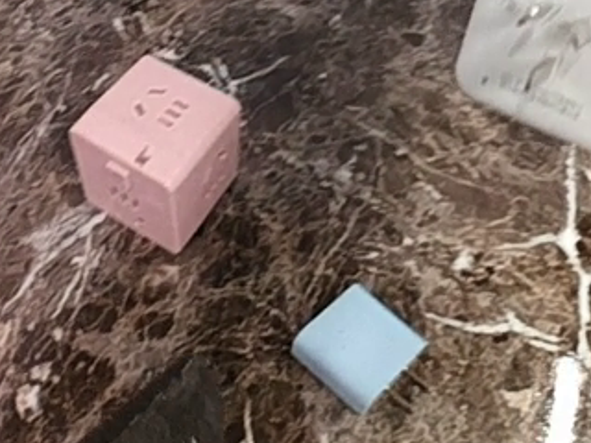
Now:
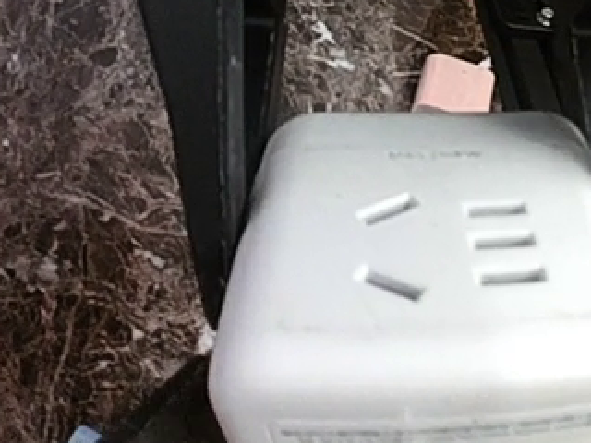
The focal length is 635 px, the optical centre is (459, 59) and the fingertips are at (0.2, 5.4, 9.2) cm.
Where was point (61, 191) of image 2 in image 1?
[366, 122]
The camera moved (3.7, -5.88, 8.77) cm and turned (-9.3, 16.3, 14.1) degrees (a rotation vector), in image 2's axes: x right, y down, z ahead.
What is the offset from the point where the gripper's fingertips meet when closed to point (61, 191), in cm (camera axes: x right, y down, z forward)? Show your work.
In image 1: (366, 122)
Lens distortion: too large to triangulate
Depth by eye ≈ 26.0 cm
Right of the camera ≈ -19.1 cm
Down from the camera ≈ 6.3 cm
Offset = (right, down, depth) − fingertips = (-19.1, 6.3, 26.0) − (0.2, 5.4, 9.2) = (-19.3, 0.9, 16.8) cm
If I closed now, would that point be between the fingertips? no
